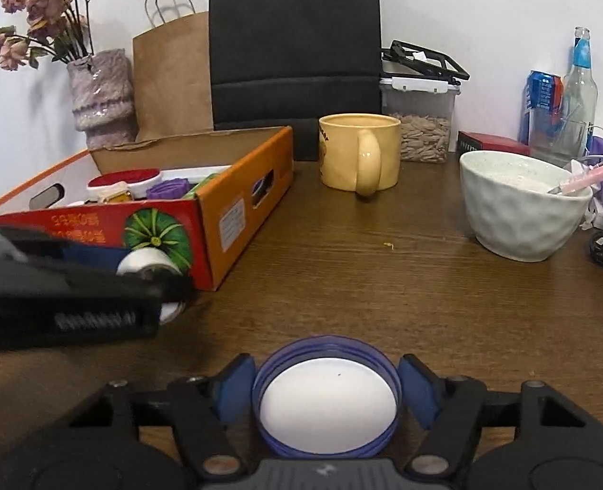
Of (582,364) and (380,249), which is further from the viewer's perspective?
(380,249)

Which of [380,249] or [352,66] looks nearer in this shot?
[380,249]

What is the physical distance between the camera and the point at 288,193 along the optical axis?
398 mm

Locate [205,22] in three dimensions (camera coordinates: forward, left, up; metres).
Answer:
(0.491, 0.165, 0.373)

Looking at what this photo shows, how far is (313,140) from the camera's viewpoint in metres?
0.494

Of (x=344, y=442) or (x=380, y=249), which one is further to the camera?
(x=380, y=249)

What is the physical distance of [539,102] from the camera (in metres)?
0.426

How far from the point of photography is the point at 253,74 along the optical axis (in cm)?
47.6

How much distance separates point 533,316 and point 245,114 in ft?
1.510

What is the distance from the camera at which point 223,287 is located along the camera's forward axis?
24.3 cm

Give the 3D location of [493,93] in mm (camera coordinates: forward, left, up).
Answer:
(491, -313, 263)

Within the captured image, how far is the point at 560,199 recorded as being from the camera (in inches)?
7.71

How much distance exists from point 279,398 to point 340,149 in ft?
0.966

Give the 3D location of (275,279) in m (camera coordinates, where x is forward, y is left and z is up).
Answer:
(0.248, 0.018, -0.024)

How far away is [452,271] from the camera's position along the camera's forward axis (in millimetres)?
241

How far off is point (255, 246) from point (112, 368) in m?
0.152

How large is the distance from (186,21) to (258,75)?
196 millimetres

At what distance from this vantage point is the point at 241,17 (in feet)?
1.435

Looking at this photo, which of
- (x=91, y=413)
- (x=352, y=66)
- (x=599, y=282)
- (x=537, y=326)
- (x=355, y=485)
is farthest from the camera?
(x=352, y=66)

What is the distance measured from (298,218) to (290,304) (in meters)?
0.129

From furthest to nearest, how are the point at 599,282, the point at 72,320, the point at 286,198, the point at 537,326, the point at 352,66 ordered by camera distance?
the point at 352,66 → the point at 286,198 → the point at 599,282 → the point at 537,326 → the point at 72,320

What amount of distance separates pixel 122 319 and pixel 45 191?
1.313ft

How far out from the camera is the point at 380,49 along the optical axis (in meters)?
0.415
